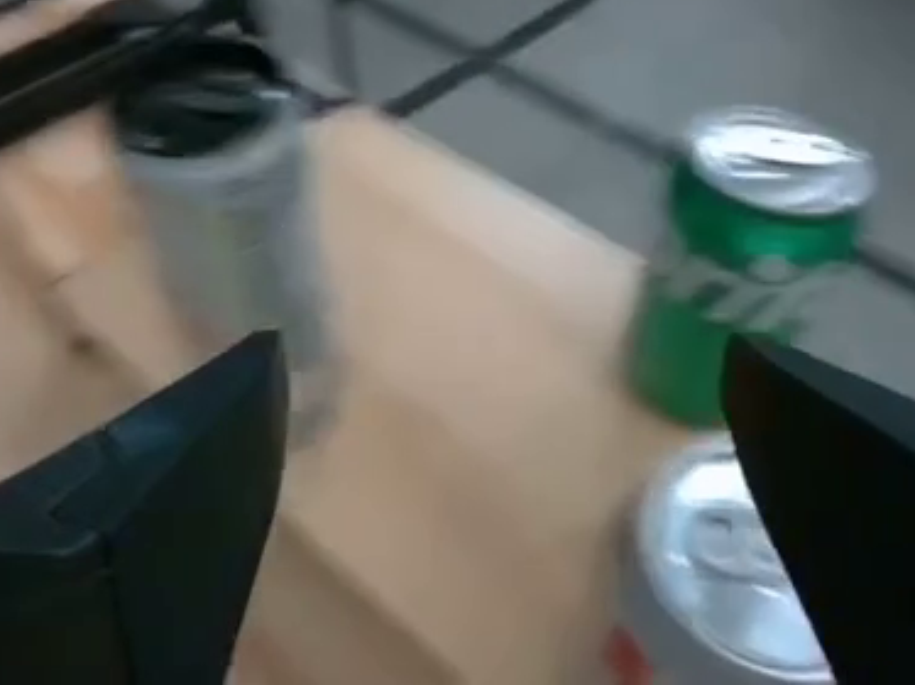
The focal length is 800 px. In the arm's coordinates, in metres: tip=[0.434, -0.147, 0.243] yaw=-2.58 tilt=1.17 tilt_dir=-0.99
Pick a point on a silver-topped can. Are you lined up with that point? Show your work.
Silver-topped can: pixel (730, 566)
Where the gripper would land, going straight down: below the picture
Gap right in the picture ≈ 0.046 m
Gap up in the picture ≈ 0.007 m
Picture right, in the arm's axes = (cos(yaw), sin(yaw)) = (cos(-2.58), sin(-2.58)) = (-0.846, -0.533)
Picture up, in the arm's axes = (-sin(yaw), cos(yaw)) = (0.533, -0.846)
Move = gap right · picture right + gap up · picture up = 0.046 · (-0.846, -0.533) + 0.007 · (0.533, -0.846) = (-0.035, -0.030) m
New position = tip + move = (0.434, -0.147) + (-0.035, -0.030) = (0.399, -0.177) m
Length of the move = √((-0.035)² + (-0.030)²) = 0.046 m
Lined up (within 0.02 m)? 0.046 ≥ 0.02, so no
